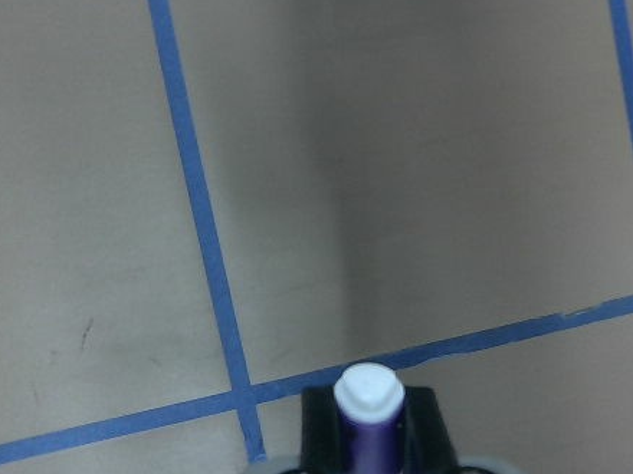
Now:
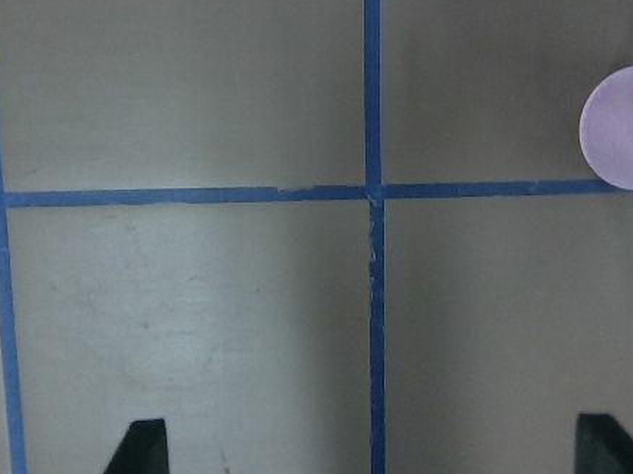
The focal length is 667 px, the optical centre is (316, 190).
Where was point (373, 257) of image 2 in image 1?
out of view
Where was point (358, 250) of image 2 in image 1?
out of view
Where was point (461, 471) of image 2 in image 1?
out of view
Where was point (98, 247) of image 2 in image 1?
hidden
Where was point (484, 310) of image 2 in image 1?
out of view
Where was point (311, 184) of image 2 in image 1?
[598, 302]
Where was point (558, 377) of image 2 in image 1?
out of view
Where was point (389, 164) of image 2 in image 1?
out of view
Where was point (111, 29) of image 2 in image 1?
[348, 170]
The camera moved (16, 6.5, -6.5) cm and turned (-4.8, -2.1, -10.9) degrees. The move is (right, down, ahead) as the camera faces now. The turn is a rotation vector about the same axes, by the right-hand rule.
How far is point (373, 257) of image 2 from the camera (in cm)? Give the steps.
In image 1: out of view, so can't triangulate
Depth by eye: about 44.0 cm
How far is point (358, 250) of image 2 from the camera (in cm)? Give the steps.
In image 1: out of view, so can't triangulate
Depth by eye: about 43.9 cm
